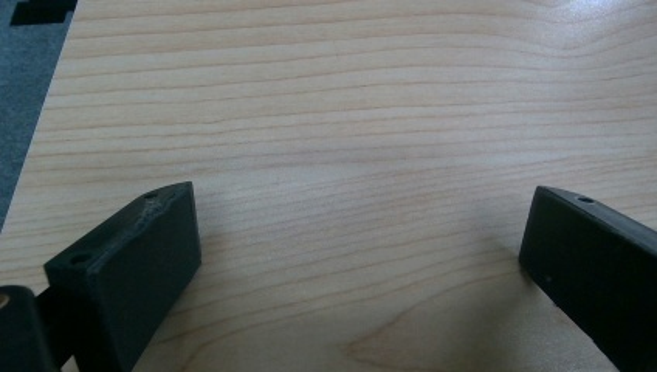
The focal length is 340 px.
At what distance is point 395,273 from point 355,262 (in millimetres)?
12

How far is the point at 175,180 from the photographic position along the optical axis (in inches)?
4.25

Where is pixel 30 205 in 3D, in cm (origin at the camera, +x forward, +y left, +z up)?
(10.4, 9.3, -0.6)

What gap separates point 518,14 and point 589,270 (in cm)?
11.7

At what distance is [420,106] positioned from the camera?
0.392ft

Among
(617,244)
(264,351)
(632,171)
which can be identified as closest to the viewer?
(617,244)

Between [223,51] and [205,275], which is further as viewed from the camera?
[223,51]

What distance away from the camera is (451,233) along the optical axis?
0.328 feet

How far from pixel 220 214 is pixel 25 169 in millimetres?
69

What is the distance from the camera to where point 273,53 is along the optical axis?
13.0cm

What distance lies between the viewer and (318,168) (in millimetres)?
109

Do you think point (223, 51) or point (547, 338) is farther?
point (223, 51)

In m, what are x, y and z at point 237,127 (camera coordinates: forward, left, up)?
(0.116, 0.031, 0.020)

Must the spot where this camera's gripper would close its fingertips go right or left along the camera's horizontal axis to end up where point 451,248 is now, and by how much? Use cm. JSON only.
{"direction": "right", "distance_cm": 2.6}

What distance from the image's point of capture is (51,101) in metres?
0.121

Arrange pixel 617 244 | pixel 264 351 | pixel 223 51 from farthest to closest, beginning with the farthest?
pixel 223 51 > pixel 264 351 > pixel 617 244

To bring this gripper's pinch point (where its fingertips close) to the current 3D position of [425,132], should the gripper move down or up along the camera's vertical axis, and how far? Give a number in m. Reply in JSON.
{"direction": "up", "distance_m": 0.026}

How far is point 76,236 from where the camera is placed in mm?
100

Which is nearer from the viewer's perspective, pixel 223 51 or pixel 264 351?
pixel 264 351

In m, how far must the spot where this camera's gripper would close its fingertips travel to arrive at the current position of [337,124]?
0.030

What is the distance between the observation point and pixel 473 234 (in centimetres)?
10.0

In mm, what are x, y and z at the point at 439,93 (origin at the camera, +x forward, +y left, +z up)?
(122, -40, 34)

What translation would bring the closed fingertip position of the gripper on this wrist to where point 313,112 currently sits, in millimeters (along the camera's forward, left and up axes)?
(5, 15, 33)

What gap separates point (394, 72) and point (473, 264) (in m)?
0.074

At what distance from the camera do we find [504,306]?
0.299 feet

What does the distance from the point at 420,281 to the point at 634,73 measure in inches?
4.61

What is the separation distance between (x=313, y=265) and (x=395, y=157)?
4.4 centimetres
